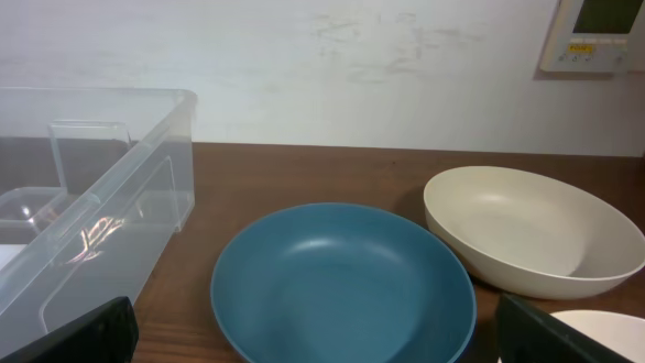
Under 10 cm from the camera, pixel (46, 311)? Write 1 for yes and 0 for no. Answer: 0
Need the farther of pixel (378, 163) and pixel (196, 222) from the camera. Answer: pixel (378, 163)
What distance separates pixel (188, 85) from the camera? Answer: 59.3 cm
How far into the scene is pixel (321, 227), counting from the camera? Answer: 37.1 cm
depth of pixel (386, 189) Answer: 50.3 cm
